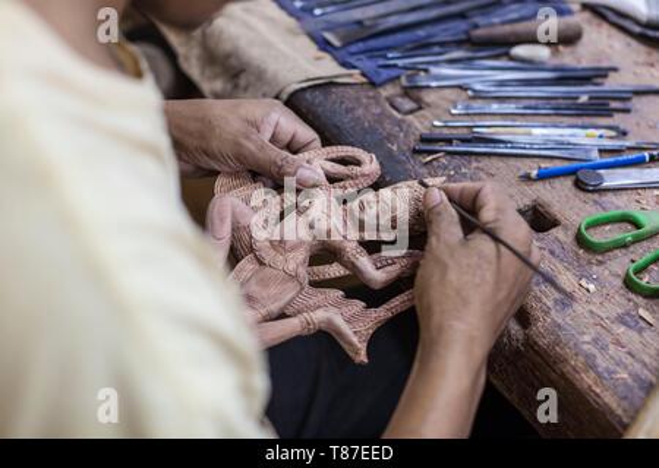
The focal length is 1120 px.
Camera-to-pointed engraving needle range?
A) 88.9 cm
B) 172.6 cm
C) 45.8 cm
Answer: A
Which is the far one, the carving tool at pixel column 489, row 76 or the carved clay figure?
A) the carving tool
B) the carved clay figure
Answer: A
how far is it the wooden tool handle at pixel column 526, row 32 to the carved clay figure at pixel column 311, row 237
A) 40.1 cm
B) 3.9 cm
C) 8.5 cm
D) 18.5 cm
Answer: A
